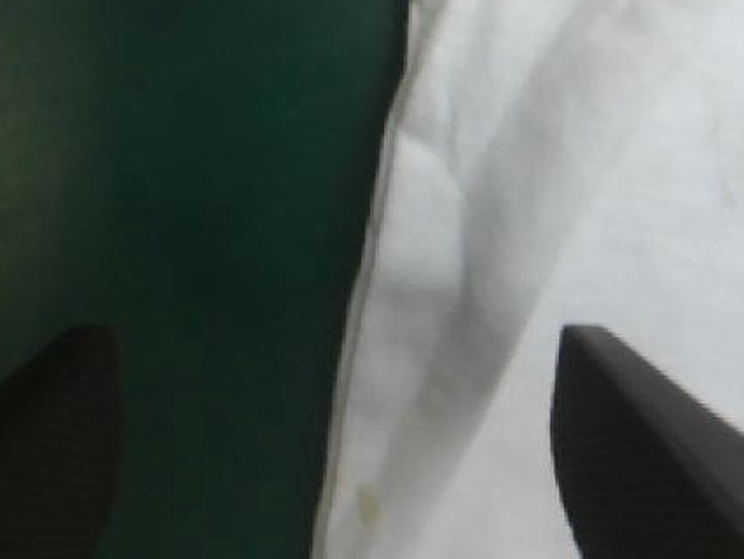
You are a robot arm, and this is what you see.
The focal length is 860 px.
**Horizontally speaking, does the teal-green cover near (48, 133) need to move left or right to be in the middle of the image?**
right

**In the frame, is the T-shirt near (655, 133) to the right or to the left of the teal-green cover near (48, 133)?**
right

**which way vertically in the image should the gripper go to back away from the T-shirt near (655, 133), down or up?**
down

